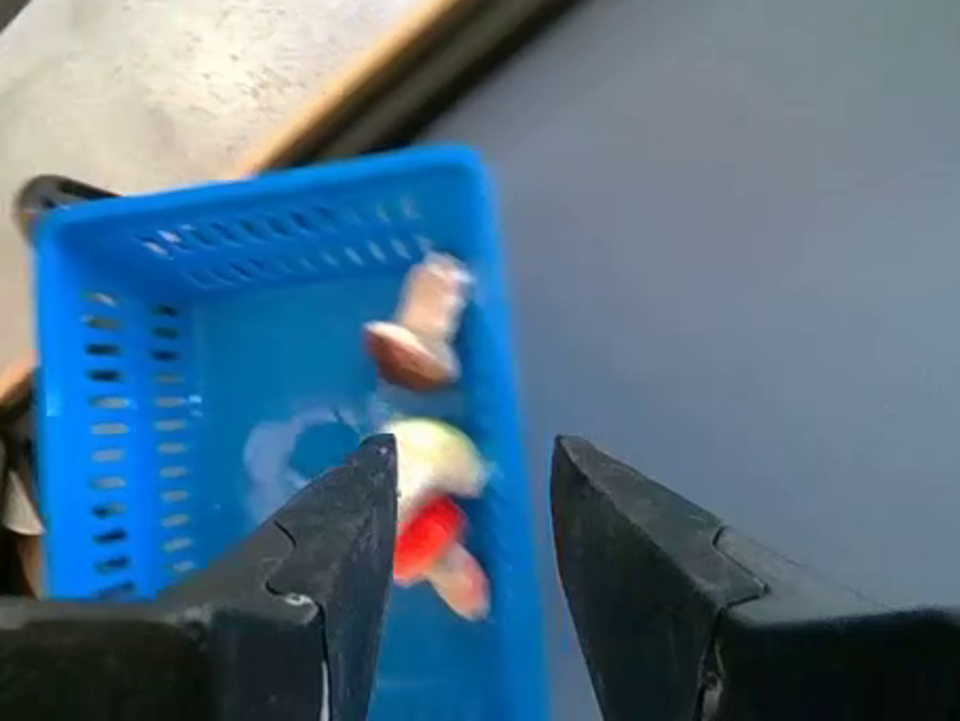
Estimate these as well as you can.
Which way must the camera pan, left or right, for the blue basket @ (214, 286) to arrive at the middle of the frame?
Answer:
left
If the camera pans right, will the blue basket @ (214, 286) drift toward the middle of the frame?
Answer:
no
